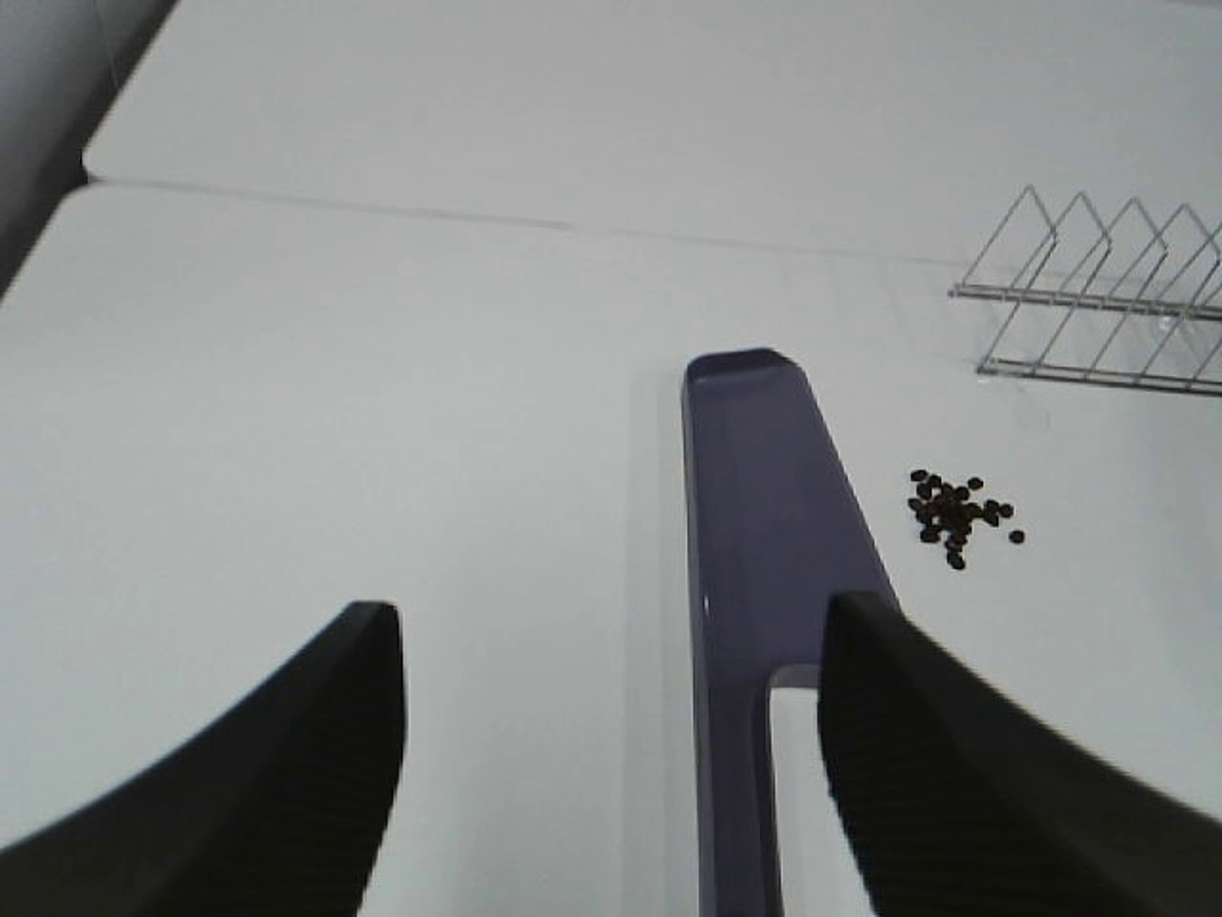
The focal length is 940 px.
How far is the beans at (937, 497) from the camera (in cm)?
50.4
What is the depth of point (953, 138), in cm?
79.2
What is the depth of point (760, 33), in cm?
86.2
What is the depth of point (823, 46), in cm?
86.2
